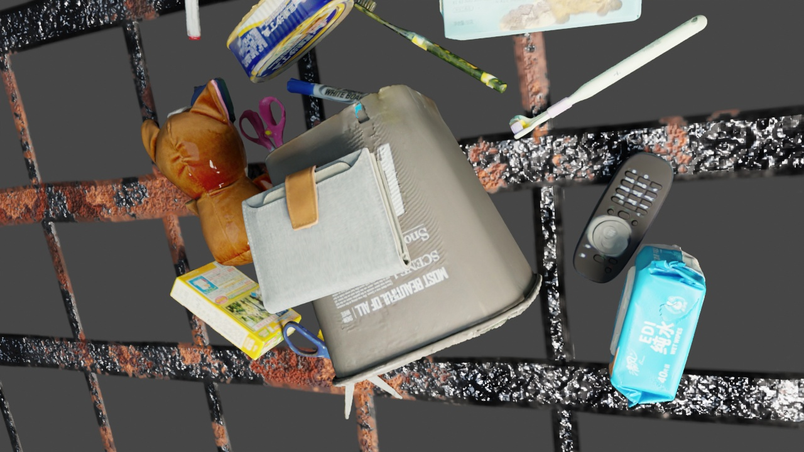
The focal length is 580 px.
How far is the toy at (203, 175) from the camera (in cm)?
66.5
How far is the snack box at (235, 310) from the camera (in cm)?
72.4
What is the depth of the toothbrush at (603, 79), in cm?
53.4
